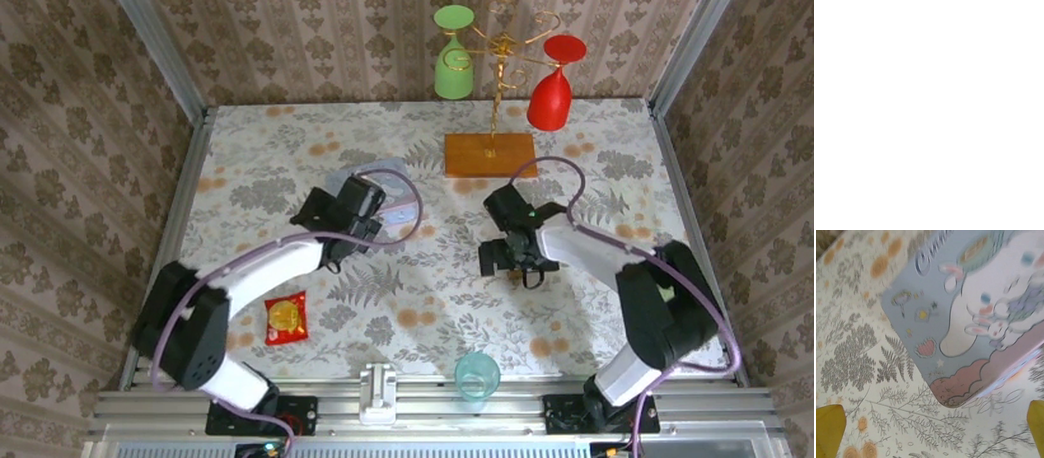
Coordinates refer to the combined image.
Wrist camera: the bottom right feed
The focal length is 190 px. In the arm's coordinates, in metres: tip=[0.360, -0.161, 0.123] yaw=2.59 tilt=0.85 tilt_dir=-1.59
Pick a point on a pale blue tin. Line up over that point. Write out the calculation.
Pale blue tin: pixel (978, 310)
Where the gripper would land: (961, 406)
Gap right in the image ≈ 0.017 m
Gap up in the image ≈ 0.063 m
Image right, in the arm's axes = (cos(yaw), sin(yaw)) = (cos(2.59), sin(2.59)) = (-0.852, 0.524)
Image up, in the arm's axes = (-sin(yaw), cos(yaw)) = (-0.524, -0.852)
Move = gap right × image right + gap up × image up = 0.017 × (-0.852, 0.524) + 0.063 × (-0.524, -0.852) = (-0.047, -0.045) m
Goal = tip + move = (0.360, -0.161) + (-0.047, -0.045) = (0.313, -0.206) m
Length of the move = √((-0.047)² + (-0.045)²) = 0.065 m
Already lined up (within 0.02 m)? 0.065 ≥ 0.02, so no
